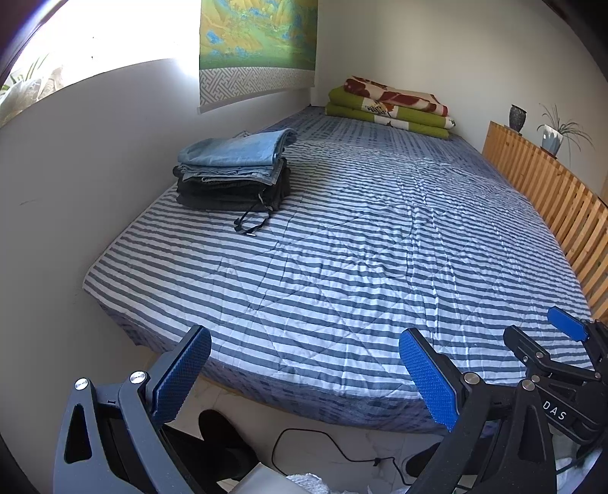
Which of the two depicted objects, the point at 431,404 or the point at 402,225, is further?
the point at 402,225

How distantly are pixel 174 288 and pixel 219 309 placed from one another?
102mm

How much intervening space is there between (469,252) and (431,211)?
15.7cm

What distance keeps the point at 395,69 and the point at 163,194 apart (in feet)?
6.412

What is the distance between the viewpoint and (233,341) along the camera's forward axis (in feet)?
0.968

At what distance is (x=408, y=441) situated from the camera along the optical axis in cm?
48.7

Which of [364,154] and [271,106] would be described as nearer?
[364,154]

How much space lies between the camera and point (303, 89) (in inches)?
60.60

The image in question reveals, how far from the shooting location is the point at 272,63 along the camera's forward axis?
2.951ft

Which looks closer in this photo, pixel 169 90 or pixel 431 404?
pixel 431 404

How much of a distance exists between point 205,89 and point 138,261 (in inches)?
22.79

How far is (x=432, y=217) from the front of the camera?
52.3 cm

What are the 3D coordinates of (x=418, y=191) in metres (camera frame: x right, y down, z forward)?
(0.343, -0.193, 0.620)

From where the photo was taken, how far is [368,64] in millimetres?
1406

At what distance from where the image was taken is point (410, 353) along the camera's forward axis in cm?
10.8

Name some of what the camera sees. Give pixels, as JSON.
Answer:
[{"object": "landscape wall hanging", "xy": [258, 41]}, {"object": "black cable", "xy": [335, 444]}]

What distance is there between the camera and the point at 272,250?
429mm

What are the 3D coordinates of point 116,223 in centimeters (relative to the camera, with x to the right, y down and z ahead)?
(-49.0, -8.5, 46.1)
